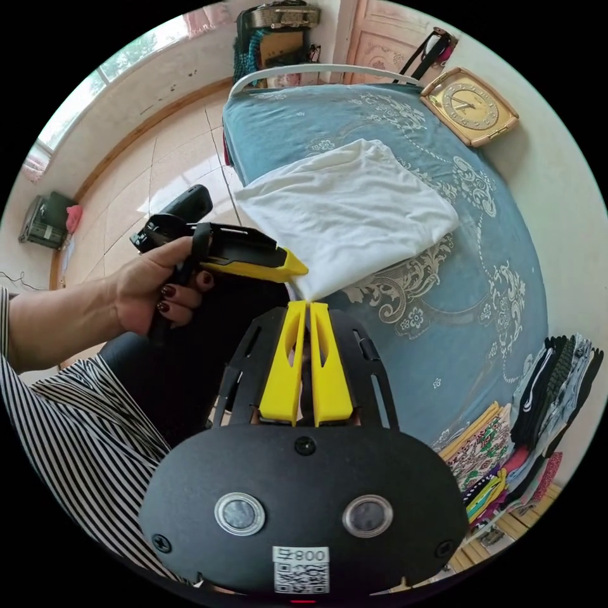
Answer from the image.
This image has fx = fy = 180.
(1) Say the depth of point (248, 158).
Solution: 0.443 meters.
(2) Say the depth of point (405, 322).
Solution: 0.417 meters.
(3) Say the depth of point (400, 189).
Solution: 0.410 meters.
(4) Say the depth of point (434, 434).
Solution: 0.411 meters.
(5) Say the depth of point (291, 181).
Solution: 0.369 meters.
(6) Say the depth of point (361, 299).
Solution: 0.412 meters.
